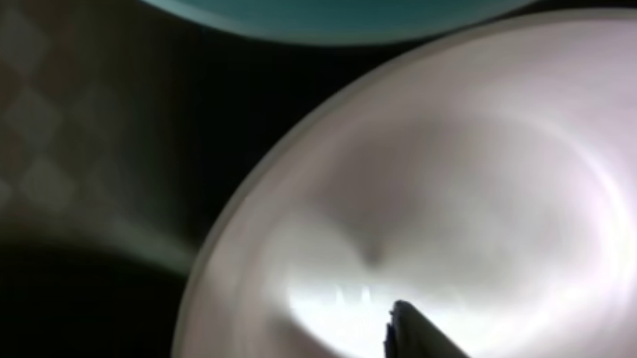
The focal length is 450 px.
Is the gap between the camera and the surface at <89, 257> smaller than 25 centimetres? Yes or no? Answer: Yes.
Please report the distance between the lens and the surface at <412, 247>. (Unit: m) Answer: 0.118 metres.
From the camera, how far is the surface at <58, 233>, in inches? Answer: 4.5 inches.
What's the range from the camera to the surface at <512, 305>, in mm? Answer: 123 millimetres.
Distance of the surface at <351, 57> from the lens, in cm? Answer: 10.7 centimetres.
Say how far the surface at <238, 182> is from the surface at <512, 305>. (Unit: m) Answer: 0.080 metres.
